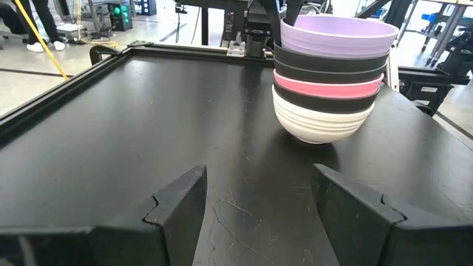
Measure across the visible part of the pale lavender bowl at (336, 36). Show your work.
Real size ≈ 12.1 cm
Edge pixels: (281, 33), (394, 40)
Size in pixels = √((394 - 281)² + (40 - 33)²) = 113 px
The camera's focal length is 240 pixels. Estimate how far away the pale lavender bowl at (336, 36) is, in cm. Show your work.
Depth = focal length · real size / size in pixels = 240 · 12.1 / 113 = 25.7 cm
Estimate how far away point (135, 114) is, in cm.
41.9
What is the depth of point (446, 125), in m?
2.396
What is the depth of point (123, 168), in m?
0.305
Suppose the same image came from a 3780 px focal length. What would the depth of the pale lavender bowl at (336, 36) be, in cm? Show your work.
Depth = focal length · real size / size in pixels = 3780 · 12.1 / 113 = 404.8 cm
